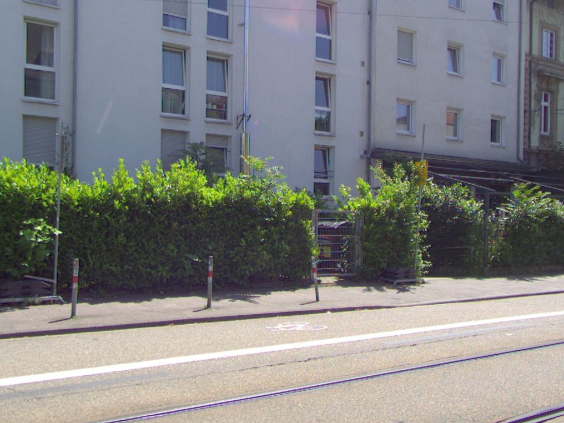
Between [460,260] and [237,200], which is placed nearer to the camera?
[237,200]

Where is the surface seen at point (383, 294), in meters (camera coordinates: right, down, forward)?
(2.18, 1.74, 12.22)

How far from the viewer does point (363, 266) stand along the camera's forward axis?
1437 centimetres

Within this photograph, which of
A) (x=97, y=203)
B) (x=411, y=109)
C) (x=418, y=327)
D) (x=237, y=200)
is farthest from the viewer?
(x=411, y=109)

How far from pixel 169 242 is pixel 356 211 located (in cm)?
538

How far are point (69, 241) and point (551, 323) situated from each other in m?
8.15

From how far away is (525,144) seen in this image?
29.3 metres

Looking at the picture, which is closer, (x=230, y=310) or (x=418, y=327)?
(x=418, y=327)

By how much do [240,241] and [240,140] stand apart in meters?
7.27

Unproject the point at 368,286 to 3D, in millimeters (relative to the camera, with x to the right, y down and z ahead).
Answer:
(2007, 1699, 13109)

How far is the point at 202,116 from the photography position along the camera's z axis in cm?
1841

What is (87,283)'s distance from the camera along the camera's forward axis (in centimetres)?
1043

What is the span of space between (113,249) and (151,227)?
897 millimetres

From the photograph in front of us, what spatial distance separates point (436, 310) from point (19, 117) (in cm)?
1202

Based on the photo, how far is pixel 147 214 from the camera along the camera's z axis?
10.9 m

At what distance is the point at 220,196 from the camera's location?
1198 centimetres

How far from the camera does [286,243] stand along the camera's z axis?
500 inches

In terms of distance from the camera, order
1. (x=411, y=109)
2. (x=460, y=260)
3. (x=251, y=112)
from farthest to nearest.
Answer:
(x=411, y=109) > (x=251, y=112) > (x=460, y=260)

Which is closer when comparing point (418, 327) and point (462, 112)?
point (418, 327)

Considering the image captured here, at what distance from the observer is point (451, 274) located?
16419mm

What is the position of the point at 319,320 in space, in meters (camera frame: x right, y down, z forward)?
(0.56, 1.62, 8.58)

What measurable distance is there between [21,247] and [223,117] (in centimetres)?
1059

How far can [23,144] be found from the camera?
14.9m
